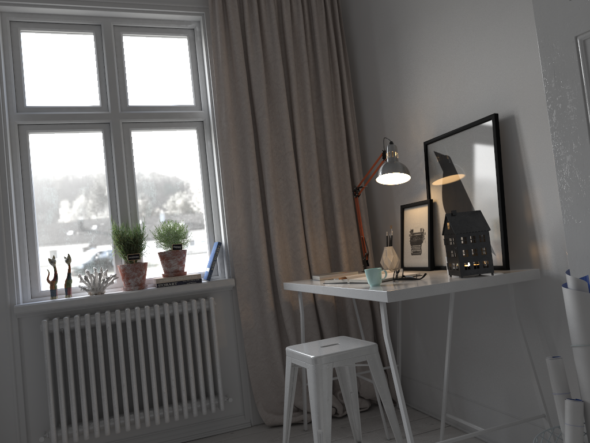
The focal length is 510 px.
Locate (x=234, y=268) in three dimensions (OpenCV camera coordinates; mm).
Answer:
(-333, 269, 2823)

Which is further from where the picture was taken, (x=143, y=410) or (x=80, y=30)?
(x=80, y=30)

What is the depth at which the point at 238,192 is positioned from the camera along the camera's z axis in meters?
2.85

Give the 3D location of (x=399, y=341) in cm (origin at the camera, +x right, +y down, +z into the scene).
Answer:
(57, 67, 279)

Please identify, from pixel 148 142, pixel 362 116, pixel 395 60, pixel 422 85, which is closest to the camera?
pixel 422 85

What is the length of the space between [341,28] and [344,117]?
55 centimetres

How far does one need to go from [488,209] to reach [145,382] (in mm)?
1823

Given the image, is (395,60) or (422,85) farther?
(395,60)

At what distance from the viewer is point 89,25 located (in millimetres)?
2849

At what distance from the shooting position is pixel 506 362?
214 cm

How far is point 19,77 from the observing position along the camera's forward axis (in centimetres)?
271

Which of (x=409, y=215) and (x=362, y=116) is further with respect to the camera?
(x=362, y=116)

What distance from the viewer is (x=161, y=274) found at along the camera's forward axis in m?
2.88

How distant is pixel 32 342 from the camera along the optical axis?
8.31 feet

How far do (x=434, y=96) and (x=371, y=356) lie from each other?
1.26m

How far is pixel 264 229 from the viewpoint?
112 inches

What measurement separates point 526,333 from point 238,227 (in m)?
1.53

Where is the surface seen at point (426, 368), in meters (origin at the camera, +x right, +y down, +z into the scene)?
(0.69, 0.79, 2.71)

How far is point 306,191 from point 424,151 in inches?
30.0

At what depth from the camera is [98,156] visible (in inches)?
111

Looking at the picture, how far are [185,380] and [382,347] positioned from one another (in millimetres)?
1110

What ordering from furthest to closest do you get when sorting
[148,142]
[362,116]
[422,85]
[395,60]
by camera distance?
[362,116] → [148,142] → [395,60] → [422,85]

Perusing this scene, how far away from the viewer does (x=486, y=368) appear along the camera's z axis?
226 centimetres
